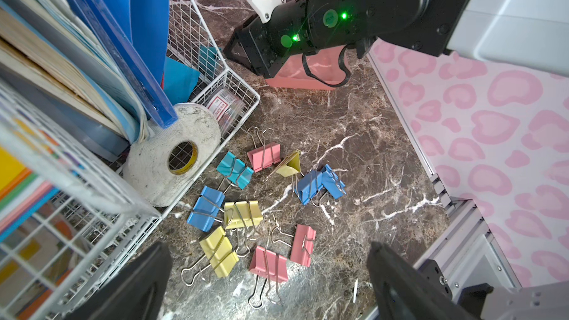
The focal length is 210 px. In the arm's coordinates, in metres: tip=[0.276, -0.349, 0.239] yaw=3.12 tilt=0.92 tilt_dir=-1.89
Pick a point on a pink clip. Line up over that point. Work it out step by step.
Pink clip: pixel (262, 255)
Going straight down, the gripper lands at: (211, 236)
Offset right in the image ≈ 0.074 m
Offset up in the image ≈ -0.024 m
Image right, in the arm's axes = (cos(yaw), sin(yaw)) = (cos(3.12), sin(3.12)) = (-1.000, 0.022)
Image up, in the arm's axes = (-sin(yaw), cos(yaw)) = (-0.022, -1.000)
Move = offset right * image right + offset up * image up = 0.074 * (-1.000, 0.022) + (-0.024) * (-0.022, -1.000) = (-0.073, 0.026) m
Target = tip + move = (0.276, -0.349) + (-0.073, 0.026) = (0.203, -0.323) m
Distance to move = sqrt((-0.073)^2 + 0.026^2) = 0.077 m
Already lined up (within 0.02 m)? 0.077 >= 0.02, so no
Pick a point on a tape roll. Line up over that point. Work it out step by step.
Tape roll: pixel (158, 182)
Going straight down, the gripper lands at: (211, 236)
Offset right in the image ≈ -0.069 m
Offset up in the image ≈ 0.053 m
Image right, in the arm's axes = (cos(yaw), sin(yaw)) = (cos(3.12), sin(3.12)) = (-1.000, 0.022)
Image up, in the arm's axes = (-sin(yaw), cos(yaw)) = (-0.022, -1.000)
Move = offset right * image right + offset up * image up = -0.069 * (-1.000, 0.022) + 0.053 * (-0.022, -1.000) = (0.068, -0.055) m
Target = tip + move = (0.276, -0.349) + (0.068, -0.055) = (0.344, -0.404) m
Distance to move = sqrt(0.068^2 + (-0.055)^2) = 0.087 m
Already lined up (within 0.02 m)? 0.087 >= 0.02, so no
